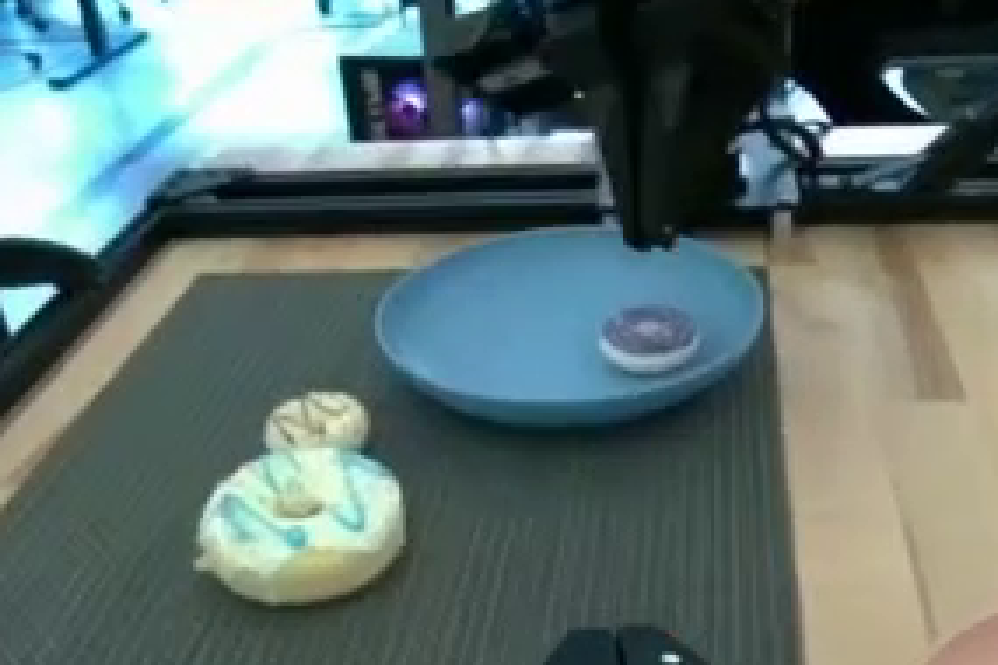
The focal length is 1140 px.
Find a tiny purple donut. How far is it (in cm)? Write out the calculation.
Pixel: (642, 337)
Edge pixels: (600, 341), (702, 341)
Apparent span = 702 − 600 = 102 px
Real span ≈ 5.3 cm
Distance from the camera = focal length × real span / apparent span = 1140 × 5.3 / 102 = 59.2 cm
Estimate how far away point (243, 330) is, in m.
0.67
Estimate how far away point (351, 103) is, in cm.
290.0
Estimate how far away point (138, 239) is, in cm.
77.1
